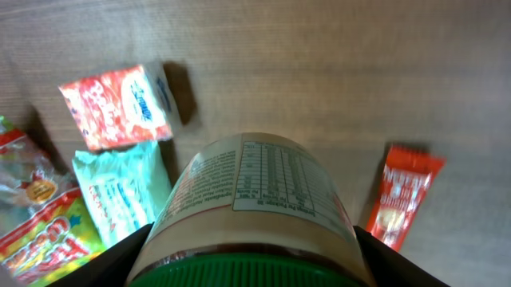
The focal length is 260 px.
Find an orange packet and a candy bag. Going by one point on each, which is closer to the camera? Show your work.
Orange packet: pixel (412, 167), depth ≈ 17.8 cm
Candy bag: pixel (123, 179), depth ≈ 20.4 cm
Comparison: 17.8 < 20.4
Closer to the camera: orange packet
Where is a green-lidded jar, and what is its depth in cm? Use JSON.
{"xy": [252, 229], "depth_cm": 5.7}
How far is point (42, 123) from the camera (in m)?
0.234
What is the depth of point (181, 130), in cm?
20.9
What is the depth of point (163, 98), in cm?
18.0
